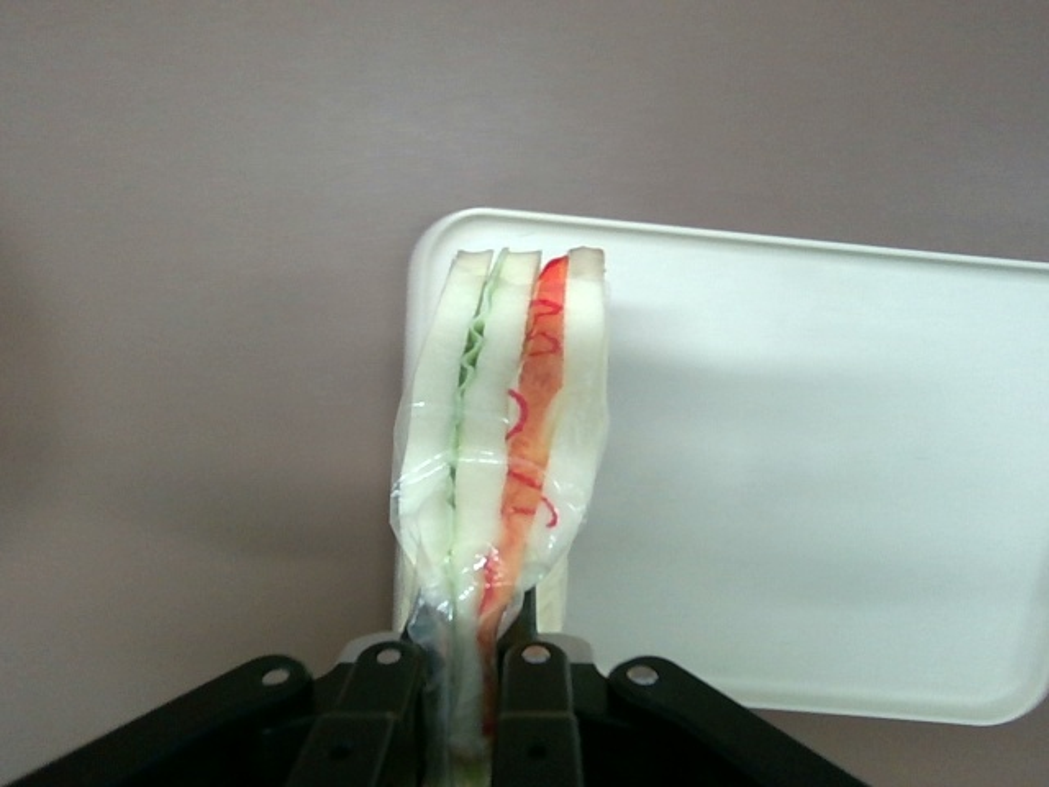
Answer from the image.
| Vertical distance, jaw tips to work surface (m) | 0.185 |
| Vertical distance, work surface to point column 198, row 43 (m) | 0.000 |
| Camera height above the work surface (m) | 0.333 |
